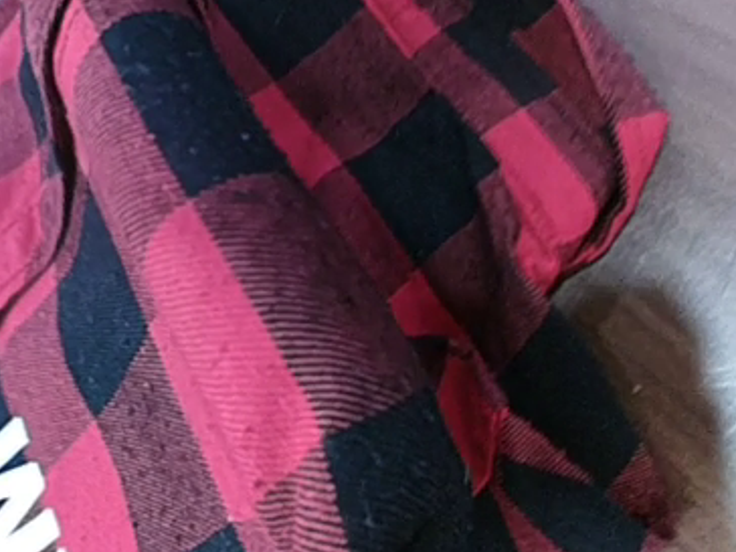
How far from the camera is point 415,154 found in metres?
0.184

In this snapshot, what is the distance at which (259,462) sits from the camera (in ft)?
0.280

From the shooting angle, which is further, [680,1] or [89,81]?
[680,1]

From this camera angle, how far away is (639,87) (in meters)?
0.164

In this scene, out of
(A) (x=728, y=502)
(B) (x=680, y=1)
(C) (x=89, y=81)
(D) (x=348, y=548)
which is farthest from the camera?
(B) (x=680, y=1)

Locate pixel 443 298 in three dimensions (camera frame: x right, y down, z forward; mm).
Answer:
(19, 6, 173)

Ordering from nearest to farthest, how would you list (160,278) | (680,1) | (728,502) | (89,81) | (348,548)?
(348,548)
(160,278)
(89,81)
(728,502)
(680,1)

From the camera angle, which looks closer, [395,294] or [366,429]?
[366,429]

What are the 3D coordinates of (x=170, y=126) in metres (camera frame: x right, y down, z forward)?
(-0.033, -0.025, 0.109)

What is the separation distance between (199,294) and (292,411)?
0.023 metres

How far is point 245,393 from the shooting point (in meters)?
0.087

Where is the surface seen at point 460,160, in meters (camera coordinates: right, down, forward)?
(0.024, -0.030, 0.176)

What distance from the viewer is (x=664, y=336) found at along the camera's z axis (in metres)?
0.160

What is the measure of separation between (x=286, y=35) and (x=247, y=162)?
114 millimetres

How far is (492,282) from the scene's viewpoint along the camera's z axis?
0.540 feet

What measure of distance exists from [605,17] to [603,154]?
1.89 inches

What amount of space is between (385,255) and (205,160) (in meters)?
0.083

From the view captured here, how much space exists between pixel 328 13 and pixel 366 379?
0.485ft

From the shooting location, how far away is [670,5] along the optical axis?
170 mm

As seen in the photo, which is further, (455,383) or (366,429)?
(455,383)

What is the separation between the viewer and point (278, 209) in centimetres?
10.2

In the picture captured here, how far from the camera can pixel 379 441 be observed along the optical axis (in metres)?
0.084

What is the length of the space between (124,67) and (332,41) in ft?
0.313
